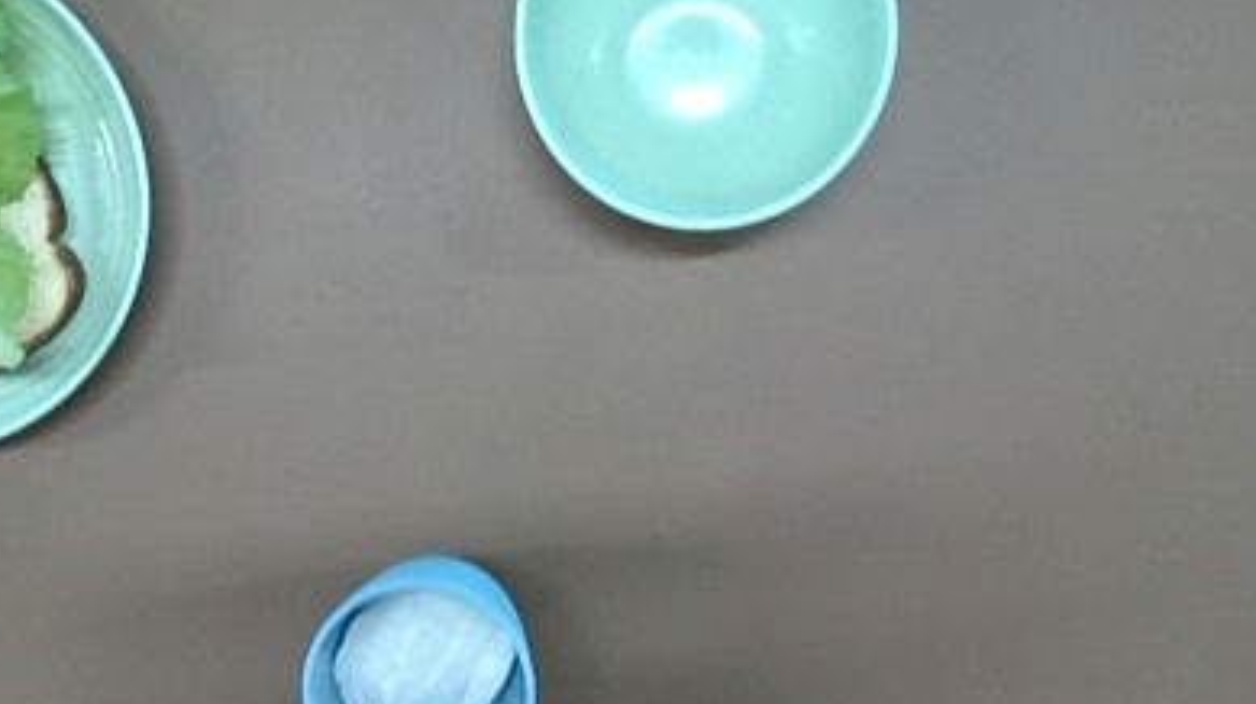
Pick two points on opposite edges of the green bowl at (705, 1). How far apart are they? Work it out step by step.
Actual span ≈ 13.6 cm
Edges: (514, 33), (895, 33)
Apparent span = 895 - 514 = 381 px
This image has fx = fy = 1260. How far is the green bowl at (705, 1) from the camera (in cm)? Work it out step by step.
Distance = focal length · actual span / apparent span = 1260 · 13.6 / 381 = 45.0 cm
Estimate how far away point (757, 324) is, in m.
0.508
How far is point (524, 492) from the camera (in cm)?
51.8
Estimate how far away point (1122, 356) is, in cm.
50.8
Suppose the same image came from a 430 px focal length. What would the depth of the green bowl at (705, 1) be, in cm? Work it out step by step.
Distance = focal length · actual span / apparent span = 430 · 13.6 / 381 = 15.3 cm
